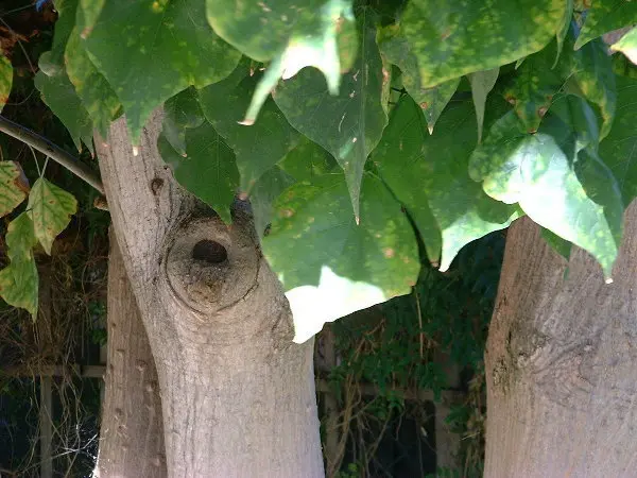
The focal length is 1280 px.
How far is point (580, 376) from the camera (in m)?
1.387
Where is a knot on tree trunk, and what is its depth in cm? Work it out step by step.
Location: (212, 261)
Opposite edges: (184, 304), (244, 211)
Size in pixels = √((244 - 184)² + (304 - 211)²) = 111 px
Physical size ≈ 11.8 cm
Depth = focal length × physical size / size in pixels = 1280 × 11.8 / 111 = 136.1 cm
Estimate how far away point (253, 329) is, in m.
1.369
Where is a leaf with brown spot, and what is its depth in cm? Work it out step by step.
Location: (50, 210)
Opposite edges: (49, 254), (50, 183)
Size in pixels = √((50 - 49)² + (254 - 183)²) = 71 px
Physical size ≈ 9.0 cm
Depth = focal length × physical size / size in pixels = 1280 × 9.0 / 71 = 162.3 cm
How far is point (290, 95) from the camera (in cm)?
93.1
